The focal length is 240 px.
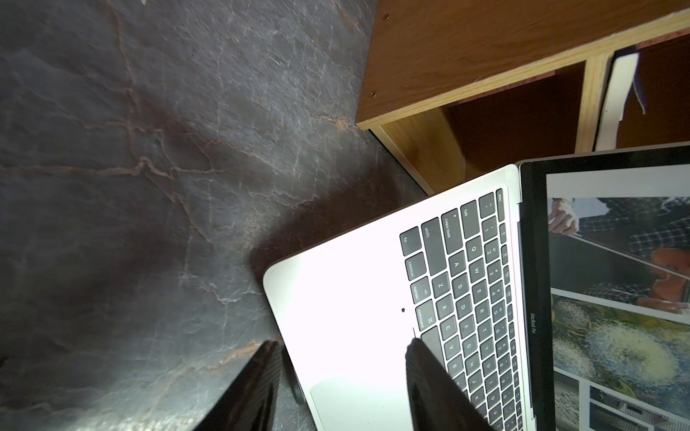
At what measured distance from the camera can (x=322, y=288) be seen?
153 mm

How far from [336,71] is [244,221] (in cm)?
15.4

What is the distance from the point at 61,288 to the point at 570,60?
27.0cm

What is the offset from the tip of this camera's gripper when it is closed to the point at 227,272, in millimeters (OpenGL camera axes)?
(-66, 19, -42)

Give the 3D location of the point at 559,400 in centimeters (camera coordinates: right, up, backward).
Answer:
(21.4, -17.3, -23.8)

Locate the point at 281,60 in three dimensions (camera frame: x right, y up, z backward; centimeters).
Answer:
(-4.4, 10.3, -17.2)

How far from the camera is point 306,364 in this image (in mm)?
157

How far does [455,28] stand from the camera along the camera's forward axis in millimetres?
195

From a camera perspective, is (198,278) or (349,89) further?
(349,89)

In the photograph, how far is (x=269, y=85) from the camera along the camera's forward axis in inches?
6.45

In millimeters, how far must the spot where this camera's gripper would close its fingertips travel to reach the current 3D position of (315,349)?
72

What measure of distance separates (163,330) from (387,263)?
0.422 ft

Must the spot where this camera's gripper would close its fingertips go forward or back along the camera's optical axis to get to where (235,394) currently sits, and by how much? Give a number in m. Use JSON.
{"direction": "back", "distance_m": 0.028}

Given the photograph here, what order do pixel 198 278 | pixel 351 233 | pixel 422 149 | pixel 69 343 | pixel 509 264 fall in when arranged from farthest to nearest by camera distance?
pixel 422 149 > pixel 509 264 > pixel 351 233 > pixel 198 278 > pixel 69 343

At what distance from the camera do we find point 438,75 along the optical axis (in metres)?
0.192

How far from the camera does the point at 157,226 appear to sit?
11.3 cm

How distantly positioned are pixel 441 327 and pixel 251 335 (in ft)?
0.474

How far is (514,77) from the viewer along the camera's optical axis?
159mm

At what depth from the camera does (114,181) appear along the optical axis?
0.102m

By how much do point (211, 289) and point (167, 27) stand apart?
126mm

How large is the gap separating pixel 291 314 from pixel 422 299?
0.323 feet

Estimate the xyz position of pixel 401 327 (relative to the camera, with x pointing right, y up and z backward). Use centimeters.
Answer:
(4.4, -8.0, -18.1)

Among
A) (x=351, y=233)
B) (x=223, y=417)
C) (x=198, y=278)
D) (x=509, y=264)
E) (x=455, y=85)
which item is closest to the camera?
(x=223, y=417)

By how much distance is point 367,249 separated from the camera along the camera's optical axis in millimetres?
160

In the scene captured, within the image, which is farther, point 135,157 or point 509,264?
point 509,264

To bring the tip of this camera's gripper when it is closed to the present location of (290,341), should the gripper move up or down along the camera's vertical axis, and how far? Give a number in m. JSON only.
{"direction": "down", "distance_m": 0.024}

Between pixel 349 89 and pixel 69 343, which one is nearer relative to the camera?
pixel 69 343
